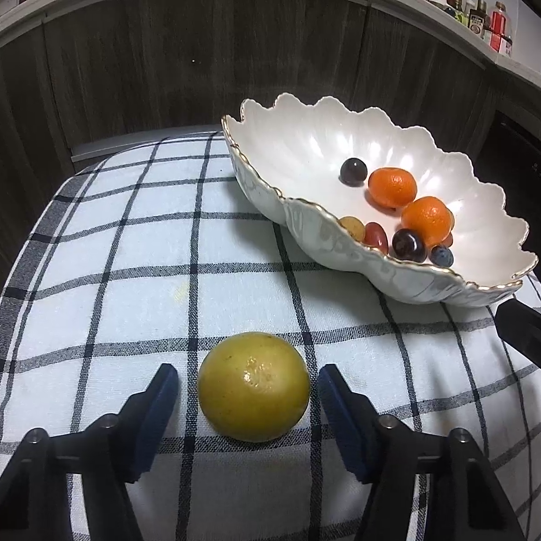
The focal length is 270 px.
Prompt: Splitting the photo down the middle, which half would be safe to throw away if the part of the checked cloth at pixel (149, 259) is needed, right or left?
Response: Right

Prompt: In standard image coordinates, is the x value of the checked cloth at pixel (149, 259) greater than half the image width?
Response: No

